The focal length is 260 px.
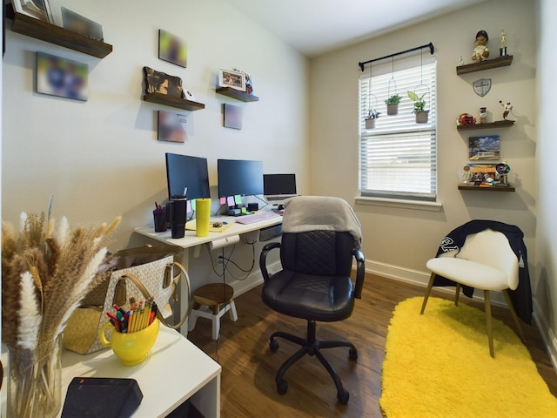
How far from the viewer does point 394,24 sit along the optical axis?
273 cm

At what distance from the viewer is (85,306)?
92 cm

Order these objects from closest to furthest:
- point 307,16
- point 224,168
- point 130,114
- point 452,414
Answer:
point 452,414, point 130,114, point 224,168, point 307,16

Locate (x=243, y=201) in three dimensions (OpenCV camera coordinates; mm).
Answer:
(-358, -75, 2686)

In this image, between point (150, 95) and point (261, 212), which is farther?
point (261, 212)

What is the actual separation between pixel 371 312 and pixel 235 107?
7.28 feet

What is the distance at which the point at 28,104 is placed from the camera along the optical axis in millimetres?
1410

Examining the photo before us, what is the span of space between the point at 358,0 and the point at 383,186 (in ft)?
5.99

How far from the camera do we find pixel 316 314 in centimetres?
138

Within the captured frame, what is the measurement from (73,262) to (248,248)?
84.3 inches

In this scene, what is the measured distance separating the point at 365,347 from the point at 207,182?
1.68m

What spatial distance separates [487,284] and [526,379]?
1.76 feet

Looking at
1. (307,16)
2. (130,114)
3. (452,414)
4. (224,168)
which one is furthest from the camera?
(307,16)

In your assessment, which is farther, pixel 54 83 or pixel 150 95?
pixel 150 95

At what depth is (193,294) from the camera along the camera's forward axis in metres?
2.09

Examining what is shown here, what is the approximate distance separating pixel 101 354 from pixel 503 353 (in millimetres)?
2283

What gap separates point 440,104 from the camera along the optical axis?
104 inches

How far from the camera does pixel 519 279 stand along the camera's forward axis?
1.81m

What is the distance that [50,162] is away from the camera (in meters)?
1.49

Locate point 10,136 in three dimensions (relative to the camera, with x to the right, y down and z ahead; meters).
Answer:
(-1.38, -0.37, 1.36)

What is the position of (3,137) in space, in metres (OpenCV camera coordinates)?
(-1.38, -0.36, 1.33)

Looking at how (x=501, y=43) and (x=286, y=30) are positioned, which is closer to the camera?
(x=501, y=43)

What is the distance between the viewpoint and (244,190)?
240 centimetres
